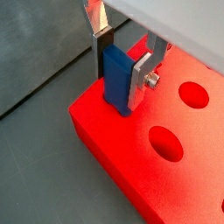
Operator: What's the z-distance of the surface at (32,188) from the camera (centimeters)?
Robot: The surface at (32,188) sits about 17.3 cm away.
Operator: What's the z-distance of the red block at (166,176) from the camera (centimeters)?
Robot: The red block at (166,176) sits about 12.4 cm away.
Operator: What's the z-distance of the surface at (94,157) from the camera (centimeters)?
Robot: The surface at (94,157) sits about 18.7 cm away.
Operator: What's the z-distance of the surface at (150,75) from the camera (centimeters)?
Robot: The surface at (150,75) sits about 11.6 cm away.
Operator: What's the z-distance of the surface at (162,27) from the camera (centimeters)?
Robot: The surface at (162,27) sits about 6.8 cm away.
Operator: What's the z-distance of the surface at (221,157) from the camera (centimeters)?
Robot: The surface at (221,157) sits about 12.9 cm away.
